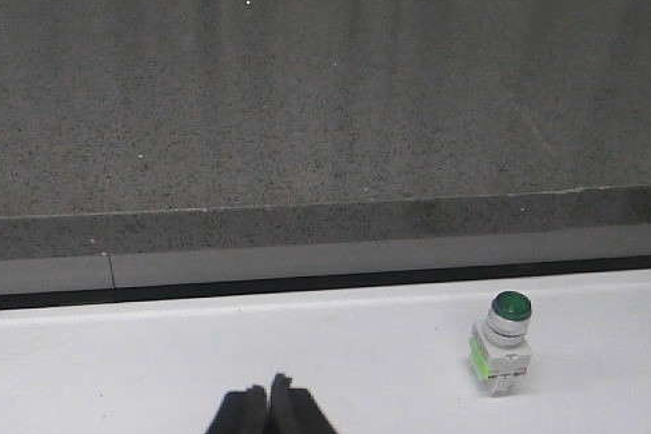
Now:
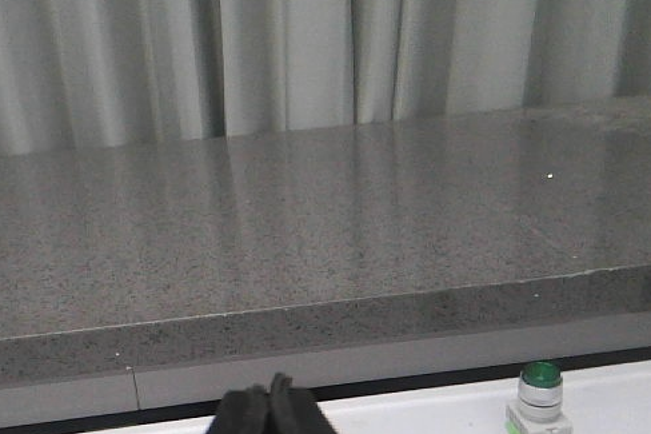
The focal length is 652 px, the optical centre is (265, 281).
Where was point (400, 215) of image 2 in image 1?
[397, 93]
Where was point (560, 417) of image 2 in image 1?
[522, 344]
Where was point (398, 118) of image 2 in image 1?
out of view
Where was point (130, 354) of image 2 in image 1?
[105, 241]
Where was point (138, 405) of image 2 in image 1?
[113, 284]
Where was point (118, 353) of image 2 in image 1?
[93, 239]
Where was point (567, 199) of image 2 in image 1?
[574, 89]
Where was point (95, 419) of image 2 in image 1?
[70, 295]
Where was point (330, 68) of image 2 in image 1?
out of view
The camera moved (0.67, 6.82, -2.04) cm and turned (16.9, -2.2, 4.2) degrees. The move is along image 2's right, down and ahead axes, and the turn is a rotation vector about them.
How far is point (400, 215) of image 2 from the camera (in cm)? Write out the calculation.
Match in image 1: (397, 93)
Lens distortion: small
With the camera's turn undone = (397, 93) rotated by (-16.9, 2.2, -4.2) degrees = (411, 280)
Parallax in y = 280 - 215 = 65 px
Pixels from centre = 280 - 281 = -1 px
Depth = (focal length * move down - pixels from centre * move ahead) / parallax = (652 * 6.82 - (-1) * (-2.04)) / 65 = (4446.64 - 2.04) / 65 = 4444.6 / 65 = 68.4 cm
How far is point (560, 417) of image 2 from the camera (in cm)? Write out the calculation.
Match in image 1: (522, 344)
Lens distortion: small
With the camera's turn undone = (522, 344) rotated by (-16.9, 2.2, -4.2) degrees = (583, 530)
Parallax in y = 530 - 417 = 113 px
Pixels from centre = 530 - 281 = 249 px
Depth = (focal length * move down - pixels from centre * move ahead) / parallax = (652 * 6.82 - 249 * (-2.04)) / 113 = (4446.64 - (-507.96)) / 113 = 4954.6 / 113 = 43.8 cm
